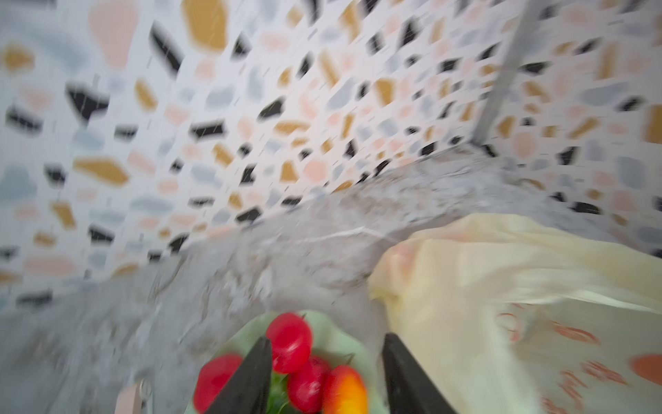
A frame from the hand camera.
Q: Gripper needs clearance from the green plate at (336, 347). Right or left?
A: Left.
Q: Relative to the gripper, is the speckled red fruit at (288, 331) positioned on the left or the right in this image?
A: Left.
